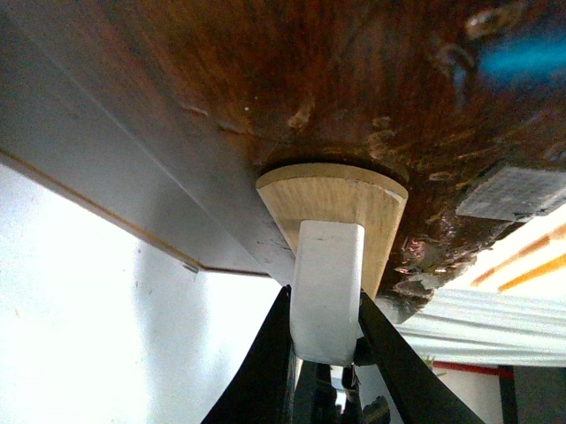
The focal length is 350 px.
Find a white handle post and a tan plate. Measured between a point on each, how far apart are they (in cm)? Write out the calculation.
White handle post: at (326, 286), depth ~ 7.2 cm
Tan plate: at (332, 189), depth ~ 6.5 cm
Offset across the image ~ 1.9 cm
Depth offset = 7.2 - 6.5 = 0.7 cm
Distance = sqrt(offset across the image**2 + depth offset**2) = sqrt(1.9**2 + 0.7**2) = 2.0 cm
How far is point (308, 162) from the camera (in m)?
0.067
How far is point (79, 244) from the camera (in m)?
0.208
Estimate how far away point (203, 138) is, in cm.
6.7
